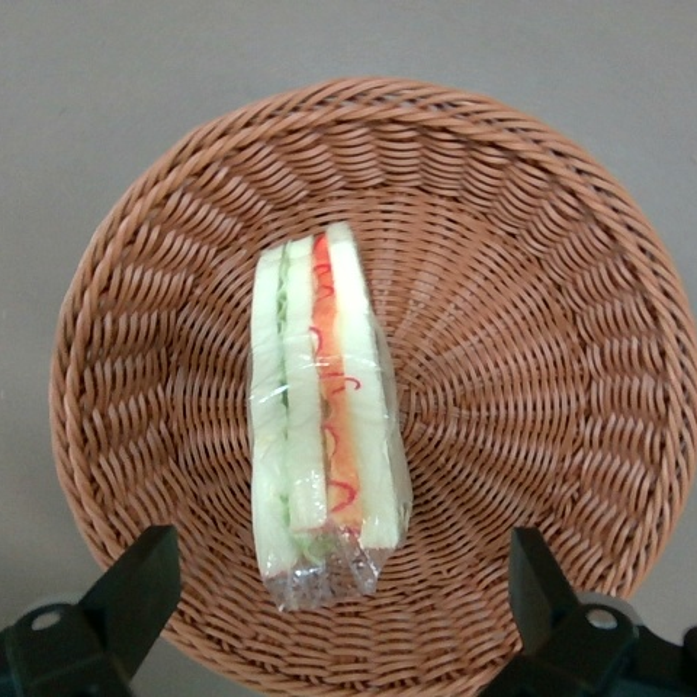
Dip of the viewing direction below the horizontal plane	81 degrees
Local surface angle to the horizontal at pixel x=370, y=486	36 degrees
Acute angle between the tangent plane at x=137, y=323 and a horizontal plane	61 degrees
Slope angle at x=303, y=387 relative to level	43 degrees
